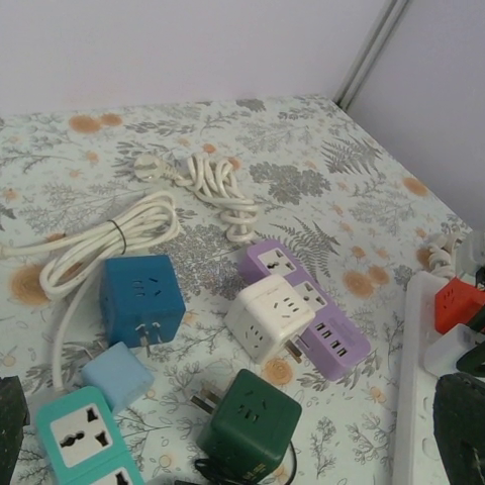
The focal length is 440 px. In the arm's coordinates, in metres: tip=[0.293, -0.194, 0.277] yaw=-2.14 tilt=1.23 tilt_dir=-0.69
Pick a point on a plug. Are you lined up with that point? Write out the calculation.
Plug: pixel (268, 317)
Where the gripper would land if it went straight down: below the picture
Offset right in the picture ≈ 0.105 m
Offset up in the picture ≈ 0.180 m
Picture right, in the arm's axes = (cos(yaw), sin(yaw)) = (cos(-2.14), sin(-2.14)) = (-0.539, -0.842)
Picture up, in the arm's axes = (-sin(yaw), cos(yaw)) = (0.842, -0.539)
Move = offset right × picture right + offset up × picture up = 0.105 × (-0.539, -0.842) + 0.180 × (0.842, -0.539) = (0.095, -0.185) m
Goal = tip + move = (0.293, -0.194) + (0.095, -0.185) = (0.388, -0.379) m
Length of the move = √(0.095² + (-0.185)²) = 0.208 m
Lined up (within 0.02 m)? 0.208 ≥ 0.02, so no
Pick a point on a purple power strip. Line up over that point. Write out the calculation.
Purple power strip: pixel (333, 344)
Where the gripper would land if it went straight down: below the picture
Offset right in the picture ≈ 0.187 m
Offset up in the picture ≈ 0.185 m
Picture right, in the arm's axes = (cos(yaw), sin(yaw)) = (cos(-2.14), sin(-2.14)) = (-0.539, -0.842)
Picture up, in the arm's axes = (-sin(yaw), cos(yaw)) = (0.842, -0.539)
Move = offset right × picture right + offset up × picture up = 0.187 × (-0.539, -0.842) + 0.185 × (0.842, -0.539) = (0.055, -0.257) m
Goal = tip + move = (0.293, -0.194) + (0.055, -0.257) = (0.348, -0.451) m
Length of the move = √(0.055² + (-0.257)²) = 0.263 m
Lined up already (within 0.02 m)? 0.263 ≥ 0.02, so no
